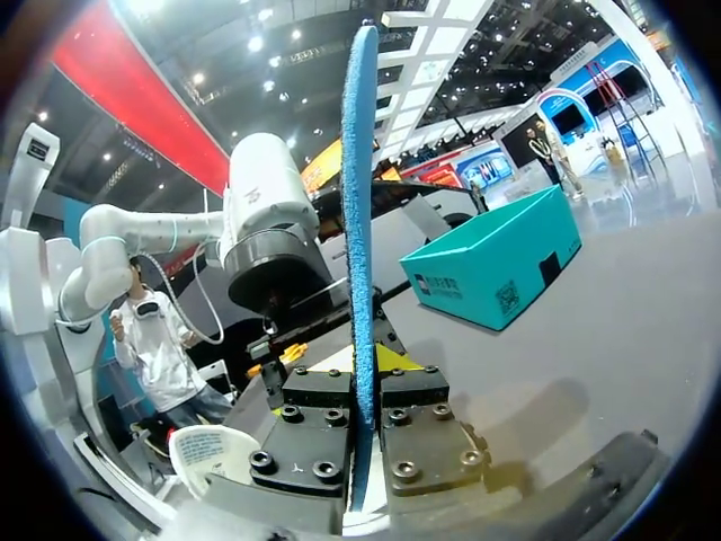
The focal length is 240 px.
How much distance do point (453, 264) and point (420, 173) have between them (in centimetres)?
773.1

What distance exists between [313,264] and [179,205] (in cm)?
797.0

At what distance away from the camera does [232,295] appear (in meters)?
0.15

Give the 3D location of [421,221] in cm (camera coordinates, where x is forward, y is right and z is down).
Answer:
(85.6, 21.7, -14.3)

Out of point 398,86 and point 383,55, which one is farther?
point 398,86

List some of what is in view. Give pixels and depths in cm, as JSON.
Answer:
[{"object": "insole", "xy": [361, 215], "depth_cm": 8.0}]

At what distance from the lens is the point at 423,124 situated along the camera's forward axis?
7.23 meters

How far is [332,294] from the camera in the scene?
19.6cm

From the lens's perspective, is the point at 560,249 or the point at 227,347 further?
the point at 227,347

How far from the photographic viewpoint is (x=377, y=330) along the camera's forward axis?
0.18m

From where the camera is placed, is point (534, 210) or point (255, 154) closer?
point (255, 154)

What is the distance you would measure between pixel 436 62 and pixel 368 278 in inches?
328.17

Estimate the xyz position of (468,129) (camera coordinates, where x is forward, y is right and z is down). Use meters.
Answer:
(7.300, 3.898, -4.871)

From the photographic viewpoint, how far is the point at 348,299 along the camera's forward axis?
18.9 centimetres

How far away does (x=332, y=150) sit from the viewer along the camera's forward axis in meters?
6.79

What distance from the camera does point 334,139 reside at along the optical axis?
22.876 feet

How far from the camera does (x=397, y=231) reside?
267.1 cm

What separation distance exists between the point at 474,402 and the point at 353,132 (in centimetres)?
27.4
